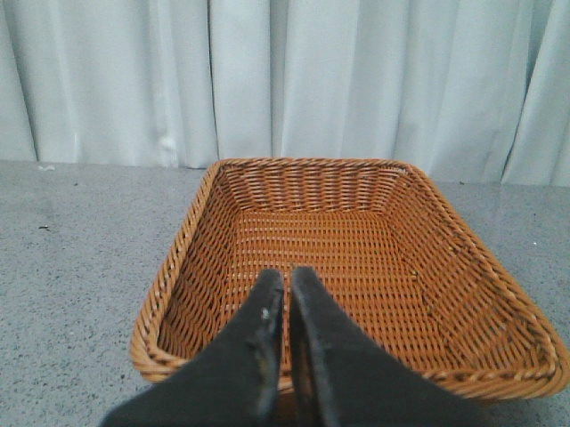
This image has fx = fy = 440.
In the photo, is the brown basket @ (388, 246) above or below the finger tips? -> In the photo, the brown basket @ (388, 246) is above the finger tips.
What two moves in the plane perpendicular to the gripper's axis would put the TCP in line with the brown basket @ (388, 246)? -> The gripper should go 11.0 cm right and 13.5 cm down.
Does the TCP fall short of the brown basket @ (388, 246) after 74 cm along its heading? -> No.
